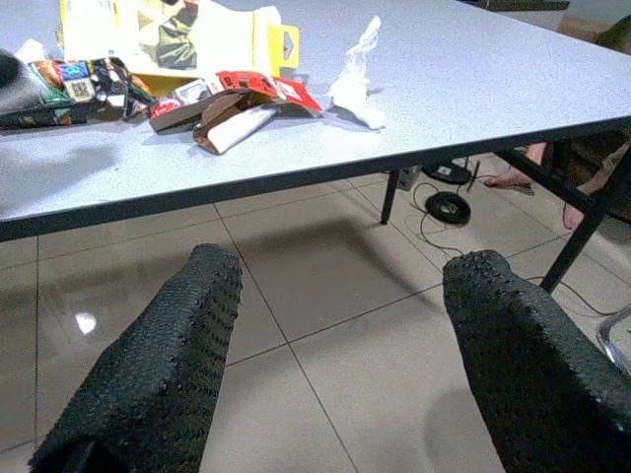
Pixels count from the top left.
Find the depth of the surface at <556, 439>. Approximately 6.2 centimeters.
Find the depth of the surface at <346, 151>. Approximately 33.8 centimeters.
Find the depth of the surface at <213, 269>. Approximately 8.7 centimeters.
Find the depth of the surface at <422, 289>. Approximately 113.9 centimeters.
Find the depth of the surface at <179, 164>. Approximately 30.3 centimeters.
